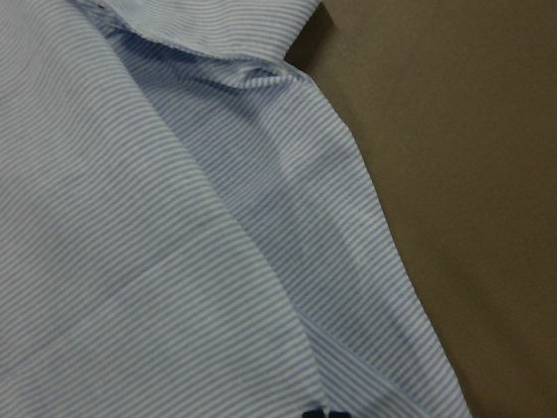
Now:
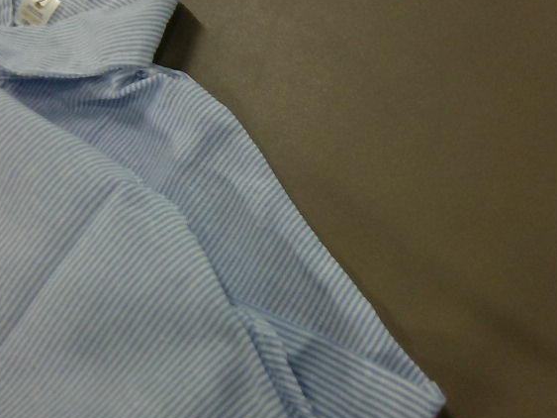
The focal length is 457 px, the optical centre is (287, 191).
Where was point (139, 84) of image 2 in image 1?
[267, 81]
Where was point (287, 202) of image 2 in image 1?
[390, 245]
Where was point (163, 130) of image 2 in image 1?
[279, 135]
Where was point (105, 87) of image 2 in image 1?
[228, 73]
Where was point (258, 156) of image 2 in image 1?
[370, 188]
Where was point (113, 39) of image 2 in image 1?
[248, 24]
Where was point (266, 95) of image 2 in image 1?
[390, 126]
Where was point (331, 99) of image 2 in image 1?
[458, 150]
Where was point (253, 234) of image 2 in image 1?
[350, 268]
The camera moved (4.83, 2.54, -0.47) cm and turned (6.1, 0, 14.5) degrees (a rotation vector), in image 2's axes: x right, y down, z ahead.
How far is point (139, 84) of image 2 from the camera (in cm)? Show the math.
Same point in image 1: (267, 81)
Lens distortion: small
Without the rotation = (267, 81) rotated by (-6.1, 0, -14.5) degrees = (247, 139)
Shift in x = 247 − 139 = 108 px
Pixels from centre = 247 − 287 = -40 px
Depth = (focal length × move right − pixels from centre × move ahead) ÷ shift = (457 × 4.83 − (-40) × (-0.47)) ÷ 108 = (2207.31 − 18.8) ÷ 108 = 2188.51 ÷ 108 = 20.3 cm
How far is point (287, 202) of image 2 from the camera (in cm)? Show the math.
Same point in image 1: (390, 245)
Lens distortion: small
Without the rotation = (390, 245) rotated by (-6.1, 0, -14.5) degrees = (408, 266)
Shift in x = 408 − 287 = 121 px
Pixels from centre = 408 − 287 = 121 px
Depth = (focal length × move right − pixels from centre × move ahead) ÷ shift = (457 × 4.83 − 121 × (-0.47)) ÷ 121 = (2207.31 − (-56.87)) ÷ 121 = 2264.18 ÷ 121 = 18.7 cm
